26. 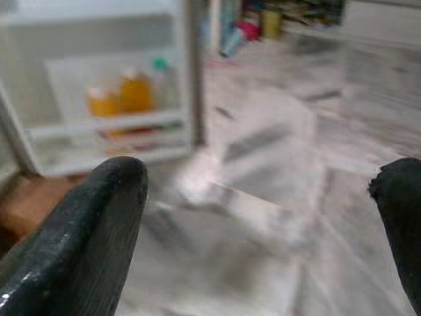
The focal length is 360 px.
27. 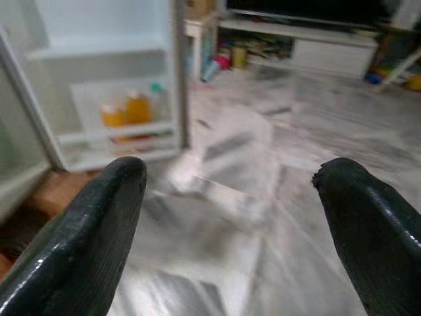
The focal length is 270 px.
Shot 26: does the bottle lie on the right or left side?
left

